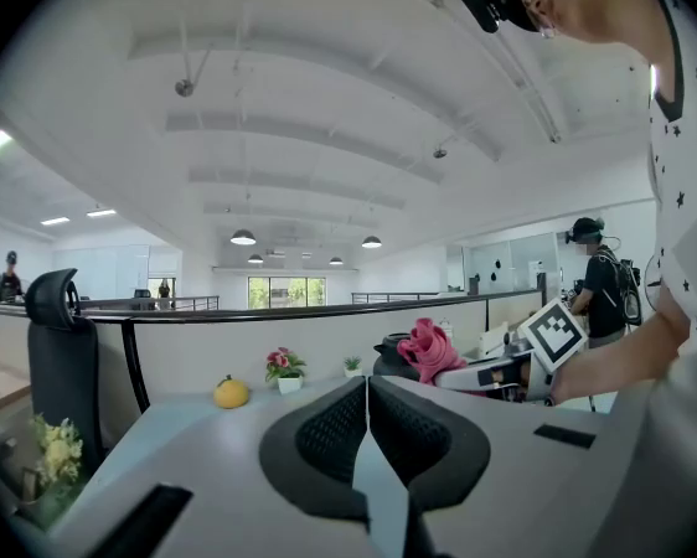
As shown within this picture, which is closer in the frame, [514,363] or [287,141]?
[514,363]

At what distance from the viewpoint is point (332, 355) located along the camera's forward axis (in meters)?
0.646

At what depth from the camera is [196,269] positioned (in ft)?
15.402

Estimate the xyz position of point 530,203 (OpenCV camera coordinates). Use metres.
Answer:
(3.130, -1.351, 2.308)

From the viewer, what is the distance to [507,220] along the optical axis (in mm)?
2737

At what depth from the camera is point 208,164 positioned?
2996 mm

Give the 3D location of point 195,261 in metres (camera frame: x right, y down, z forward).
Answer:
(-4.347, -0.528, 4.567)

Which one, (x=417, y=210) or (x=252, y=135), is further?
(x=417, y=210)

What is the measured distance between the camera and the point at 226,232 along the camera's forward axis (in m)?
5.483

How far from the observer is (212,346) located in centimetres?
50.2

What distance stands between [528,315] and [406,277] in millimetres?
3936

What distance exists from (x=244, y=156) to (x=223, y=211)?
6.208 feet

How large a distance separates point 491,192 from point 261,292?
6768 mm

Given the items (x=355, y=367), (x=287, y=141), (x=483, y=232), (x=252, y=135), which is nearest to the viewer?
(x=355, y=367)

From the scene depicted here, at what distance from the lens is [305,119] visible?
96.82 inches

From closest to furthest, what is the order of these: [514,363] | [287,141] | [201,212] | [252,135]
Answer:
[514,363], [252,135], [287,141], [201,212]

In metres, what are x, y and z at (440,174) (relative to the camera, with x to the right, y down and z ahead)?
(2.148, -2.515, 3.820)

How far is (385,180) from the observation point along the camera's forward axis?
13.618 ft

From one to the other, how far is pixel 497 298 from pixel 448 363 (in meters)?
1.382

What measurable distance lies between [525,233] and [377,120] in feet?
13.516

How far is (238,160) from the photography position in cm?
310.6

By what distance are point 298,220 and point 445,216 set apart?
159.54 inches
